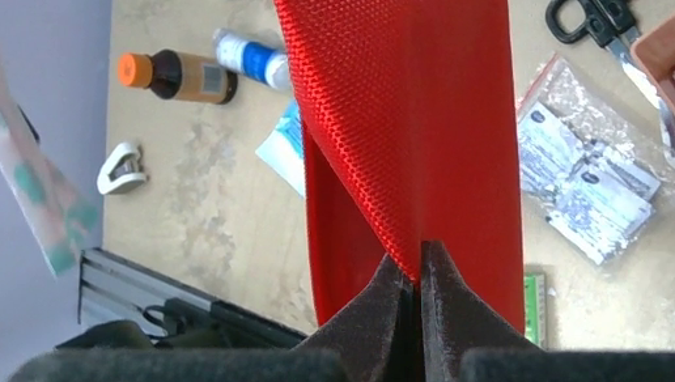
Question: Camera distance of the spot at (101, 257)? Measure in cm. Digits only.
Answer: 75.1

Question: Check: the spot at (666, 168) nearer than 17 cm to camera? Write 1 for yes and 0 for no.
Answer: 0

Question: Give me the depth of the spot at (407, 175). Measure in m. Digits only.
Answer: 0.112

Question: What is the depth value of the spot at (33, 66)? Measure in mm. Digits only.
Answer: 696

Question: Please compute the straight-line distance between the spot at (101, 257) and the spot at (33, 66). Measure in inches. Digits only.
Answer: 9.3

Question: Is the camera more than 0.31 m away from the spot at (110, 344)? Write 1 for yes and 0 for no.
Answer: 1

